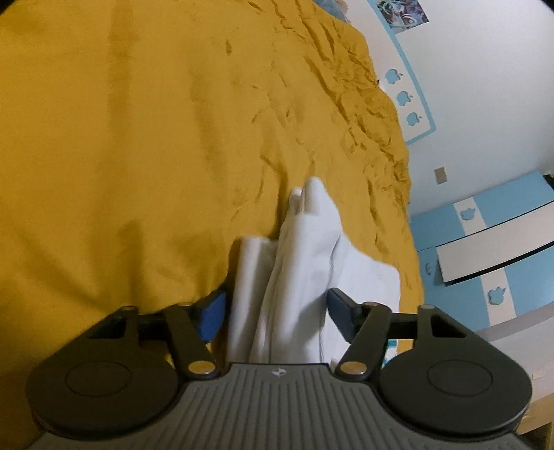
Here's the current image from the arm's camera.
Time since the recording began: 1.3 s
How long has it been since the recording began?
1.3 seconds
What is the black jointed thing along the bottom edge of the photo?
A robot gripper
Looking at this photo, what's the depth of the surface at column 185, row 336, in inches? Number only.
2.9
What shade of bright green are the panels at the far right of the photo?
The panels there aren't green; they are light blue and white.
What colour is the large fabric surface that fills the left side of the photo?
It is a mustard or orange-yellow colour.
How far off is the rumpled bedspread at column 139, row 155 from the surface at column 291, row 186, in inches? Number only.
5.8
